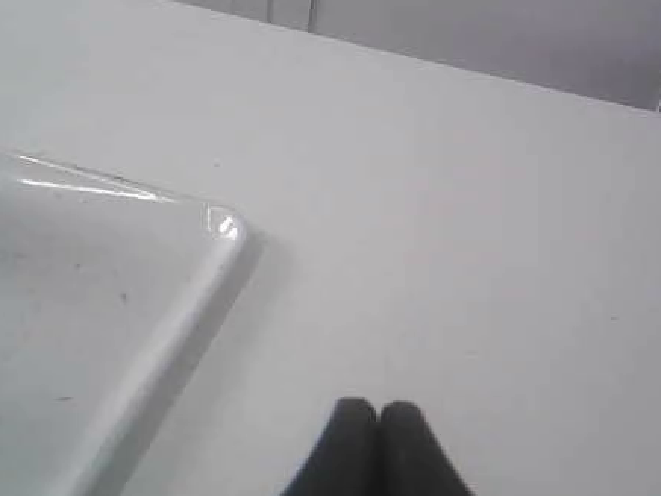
Checking: how far is the spot at pixel [338, 323] from my camera right now (cm)? Reply in plain English.
39.2 cm from the camera.
what is distance between the spot at pixel [144, 387] and the spot at pixel [640, 61]
(in cm) Reply in plain English.
65.1 cm
Distance of the spot at pixel [640, 61] from the lens (cm)? Reply in plain English.
It's 77.4 cm away.
How far apart are the spot at pixel [346, 125] and the spot at pixel [159, 278] in real space, point to point (cm)? Reply in plain English.
Roughly 24.2 cm.
Which one is deeper in the image, the spot at pixel [144, 387] or the spot at pixel [159, 278]? Reply in plain English.
Farther: the spot at pixel [159, 278]
Which object lies further away from the lens, the spot at pixel [566, 384] or the spot at pixel [346, 125]? Reply in plain English.
I think the spot at pixel [346, 125].
